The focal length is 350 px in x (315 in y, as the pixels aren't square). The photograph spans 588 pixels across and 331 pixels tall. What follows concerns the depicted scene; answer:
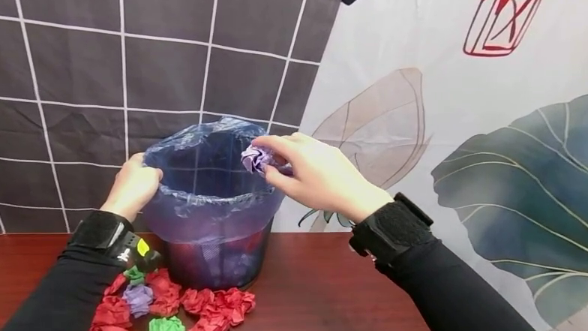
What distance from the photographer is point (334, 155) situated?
1.389 feet

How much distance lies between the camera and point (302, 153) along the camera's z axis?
0.411 m

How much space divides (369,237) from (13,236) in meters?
0.700

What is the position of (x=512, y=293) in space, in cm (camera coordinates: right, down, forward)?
(41.7, 27.5, 71.1)

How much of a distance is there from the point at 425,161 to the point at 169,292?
0.570 meters

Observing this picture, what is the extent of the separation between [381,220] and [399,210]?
25mm

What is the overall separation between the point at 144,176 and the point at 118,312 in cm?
25.7

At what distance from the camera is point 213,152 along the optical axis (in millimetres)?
645

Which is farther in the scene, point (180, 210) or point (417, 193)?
point (417, 193)

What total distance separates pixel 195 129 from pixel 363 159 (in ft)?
1.079

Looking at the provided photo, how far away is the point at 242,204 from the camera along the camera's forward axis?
46.7cm

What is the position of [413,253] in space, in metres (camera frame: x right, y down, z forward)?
(0.116, 0.096, 0.356)

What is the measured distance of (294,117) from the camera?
2.125ft

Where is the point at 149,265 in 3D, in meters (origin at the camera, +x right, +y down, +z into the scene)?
(-0.181, 0.138, 0.414)

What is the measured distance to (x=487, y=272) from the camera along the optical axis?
30.70 inches

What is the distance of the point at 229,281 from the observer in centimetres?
59.4

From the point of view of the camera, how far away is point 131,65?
0.516 meters

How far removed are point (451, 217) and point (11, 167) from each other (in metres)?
0.901

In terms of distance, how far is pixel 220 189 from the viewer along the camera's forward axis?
0.687 meters
